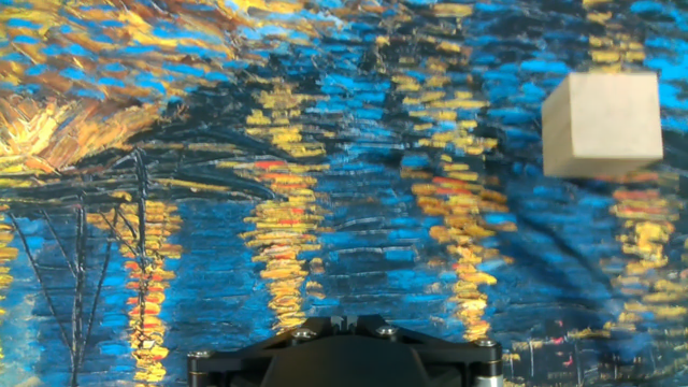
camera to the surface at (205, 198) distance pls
Around 39.7 cm.
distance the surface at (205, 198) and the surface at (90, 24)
19.3 cm
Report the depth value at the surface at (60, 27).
Estimated at 43.1 cm.
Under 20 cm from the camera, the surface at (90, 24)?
No
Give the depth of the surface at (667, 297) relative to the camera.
The surface at (667, 297) sits about 36.0 cm away.
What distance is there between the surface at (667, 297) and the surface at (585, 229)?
About 7.5 cm.
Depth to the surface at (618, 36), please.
Approximately 39.4 cm.
